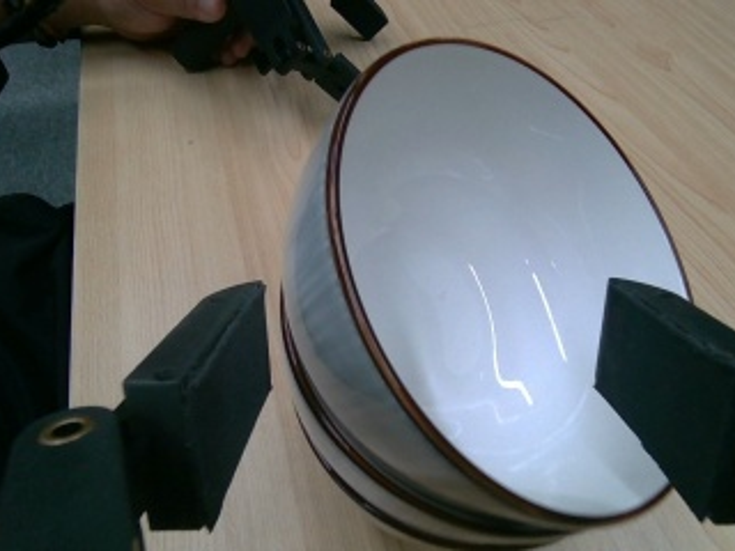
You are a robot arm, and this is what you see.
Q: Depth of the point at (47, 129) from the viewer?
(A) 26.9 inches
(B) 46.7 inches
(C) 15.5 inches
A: (B)
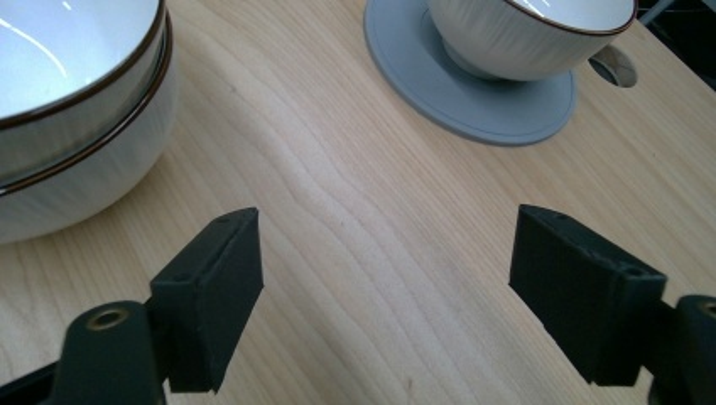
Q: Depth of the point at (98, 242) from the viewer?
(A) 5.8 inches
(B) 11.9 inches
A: (A)
